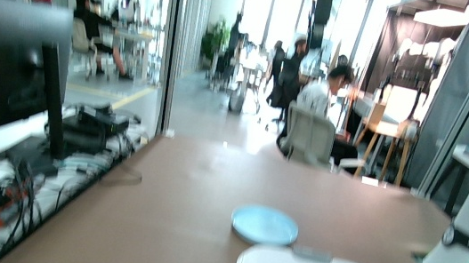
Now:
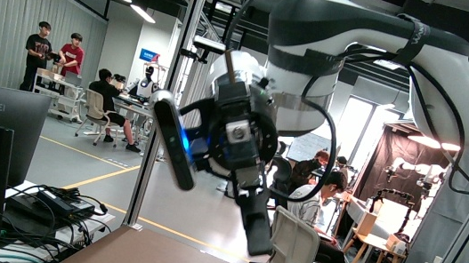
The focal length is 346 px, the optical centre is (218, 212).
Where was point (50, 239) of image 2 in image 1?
[103, 148]
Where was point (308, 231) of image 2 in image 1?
[323, 122]
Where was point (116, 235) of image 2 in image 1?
[154, 142]
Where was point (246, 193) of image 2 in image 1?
moved
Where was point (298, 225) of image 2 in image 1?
[313, 117]
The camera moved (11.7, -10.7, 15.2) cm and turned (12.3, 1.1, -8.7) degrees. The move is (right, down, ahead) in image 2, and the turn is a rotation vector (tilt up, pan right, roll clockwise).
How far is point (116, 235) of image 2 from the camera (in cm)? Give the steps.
Same point in image 1: (154, 142)
Lens distortion: small
Without the rotation = (154, 142) rotated by (-12.3, -1.1, 8.7) degrees = (154, 208)
Parallax in x = 154 - 116 = 38 px
Pixels from centre = 154 - 218 = -64 px
Depth = (focal length · move right - pixels from centre · move ahead) / parallax = (346 · 11.7 - (-64) · 15.2) / 38 = (4048.2 - (-972.8)) / 38 = 5021 / 38 = 132.1 cm
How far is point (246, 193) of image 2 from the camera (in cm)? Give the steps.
Same point in image 1: it moved, so can't triangulate
Estimated depth ≈ 36.1 cm
